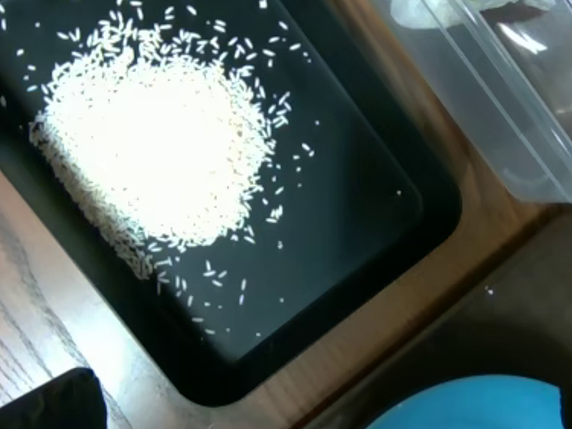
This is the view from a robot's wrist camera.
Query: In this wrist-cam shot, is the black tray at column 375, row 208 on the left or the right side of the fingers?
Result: Right.
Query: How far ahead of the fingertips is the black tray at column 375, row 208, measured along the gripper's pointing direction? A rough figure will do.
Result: 21 centimeters.
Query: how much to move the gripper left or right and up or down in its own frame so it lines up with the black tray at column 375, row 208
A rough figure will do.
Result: Right 3 centimeters, down 6 centimeters.
